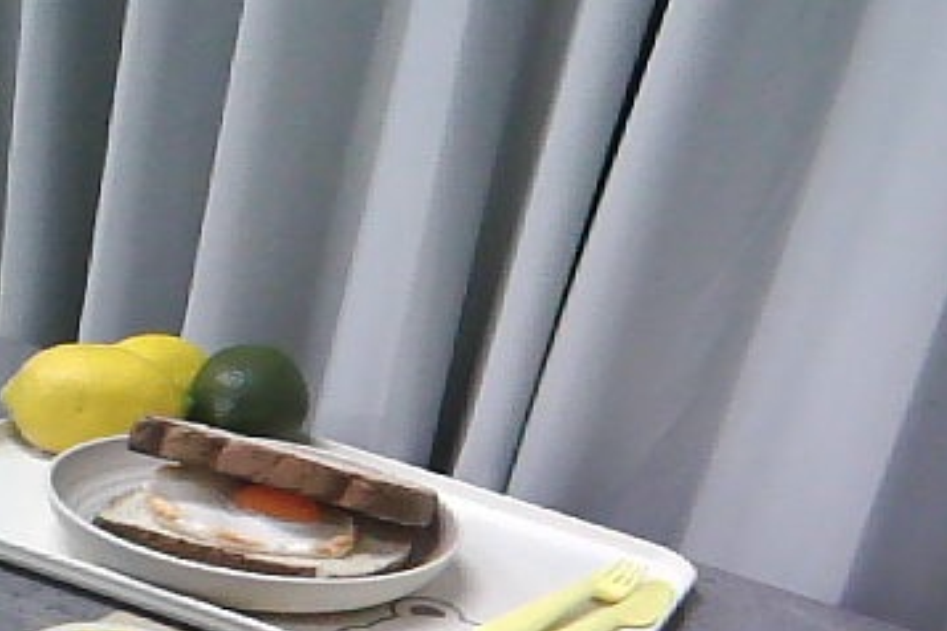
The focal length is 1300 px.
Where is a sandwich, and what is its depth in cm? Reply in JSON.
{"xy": [266, 505], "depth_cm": 63.0}
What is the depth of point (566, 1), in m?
0.807
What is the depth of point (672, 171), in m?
0.784
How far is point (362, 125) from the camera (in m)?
0.882
